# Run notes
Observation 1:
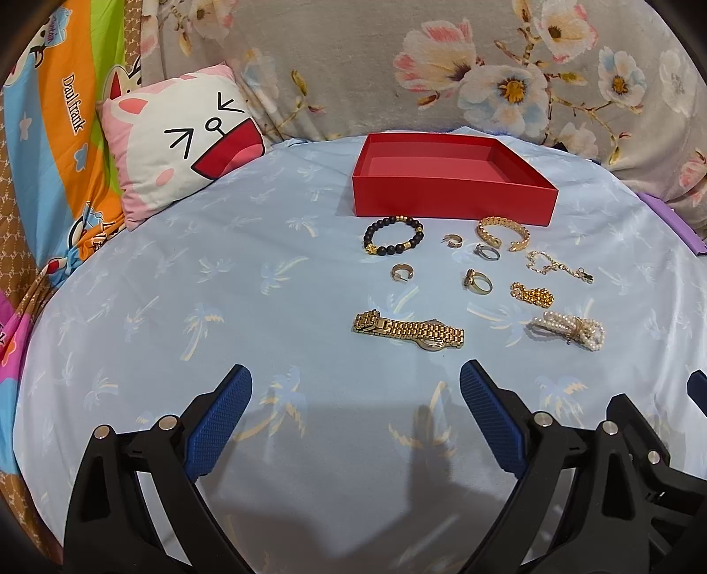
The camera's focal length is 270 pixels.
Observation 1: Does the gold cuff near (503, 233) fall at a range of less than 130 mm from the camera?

No

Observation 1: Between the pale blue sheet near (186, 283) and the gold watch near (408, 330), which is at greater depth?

Between the pale blue sheet near (186, 283) and the gold watch near (408, 330), the object deeper in the scene is the pale blue sheet.

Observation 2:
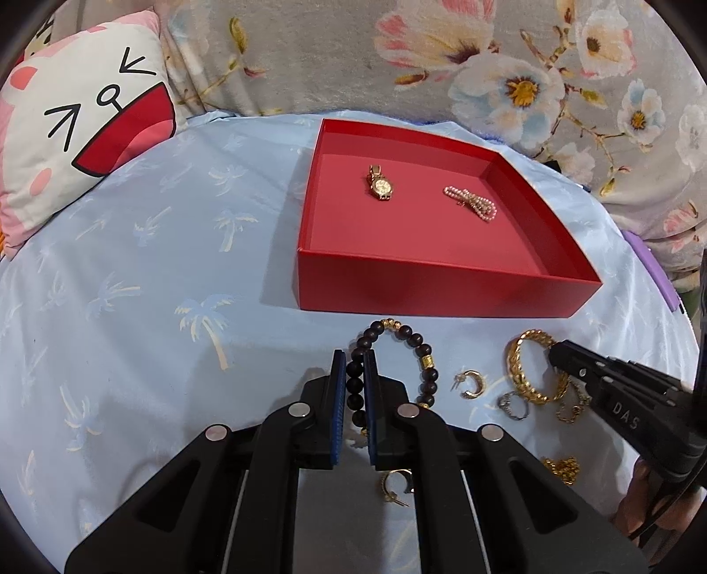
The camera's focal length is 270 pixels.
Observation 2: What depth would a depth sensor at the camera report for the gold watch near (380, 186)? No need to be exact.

The range from the camera to the gold watch near (380, 186) is 255 mm.

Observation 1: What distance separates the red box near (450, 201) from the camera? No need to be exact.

The camera is separated from the red box near (450, 201) by 270 mm.

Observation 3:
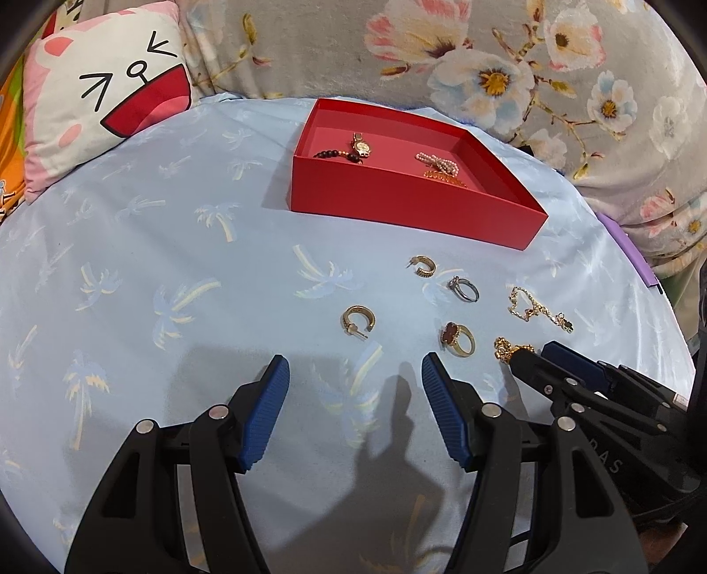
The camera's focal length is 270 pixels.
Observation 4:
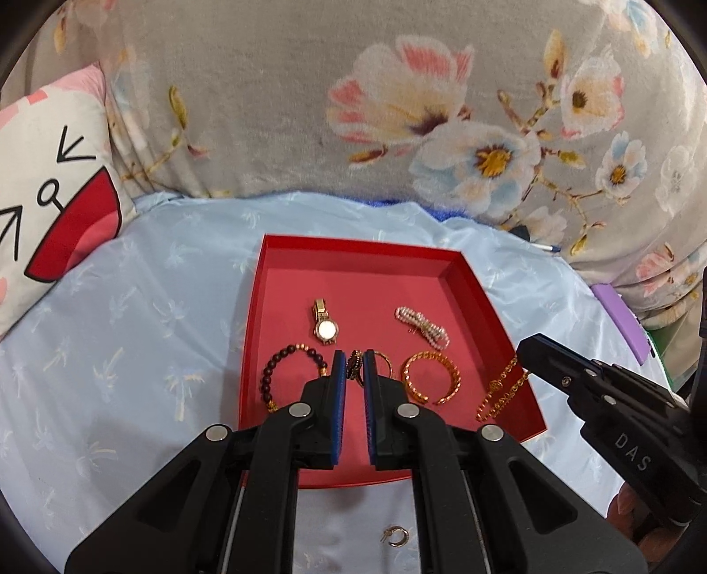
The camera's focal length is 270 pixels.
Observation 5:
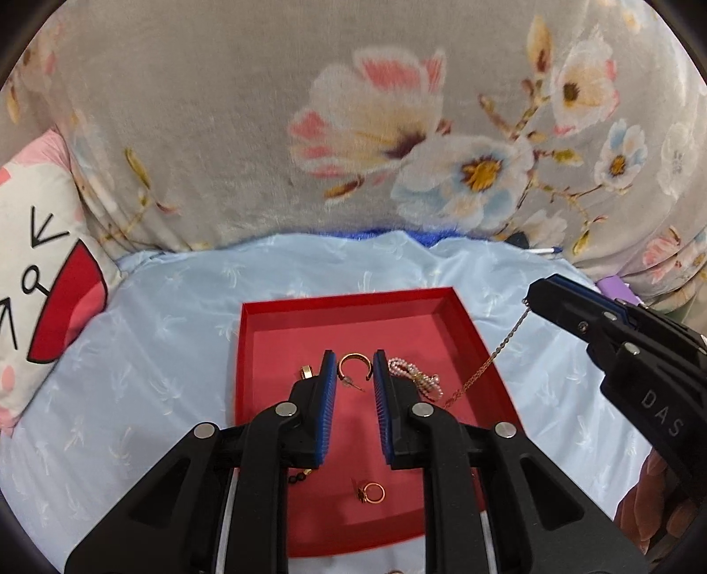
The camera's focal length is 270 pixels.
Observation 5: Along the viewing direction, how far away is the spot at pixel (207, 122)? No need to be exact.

Along the camera's viewing axis, the spot at pixel (207, 122) is 238 mm out.

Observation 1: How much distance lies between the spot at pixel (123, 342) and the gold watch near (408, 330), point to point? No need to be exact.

The spot at pixel (123, 342) and the gold watch near (408, 330) are 249 mm apart.

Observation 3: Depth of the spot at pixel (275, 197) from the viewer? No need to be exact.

The z-distance from the camera to the spot at pixel (275, 197) is 220 mm.

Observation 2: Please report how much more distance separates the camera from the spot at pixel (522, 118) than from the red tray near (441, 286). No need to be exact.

The difference in camera distance, the spot at pixel (522, 118) minus the red tray near (441, 286), is 210 mm.

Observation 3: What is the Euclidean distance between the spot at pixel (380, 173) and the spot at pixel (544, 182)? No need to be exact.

The real-world distance between the spot at pixel (380, 173) and the spot at pixel (544, 182) is approximately 411 mm.

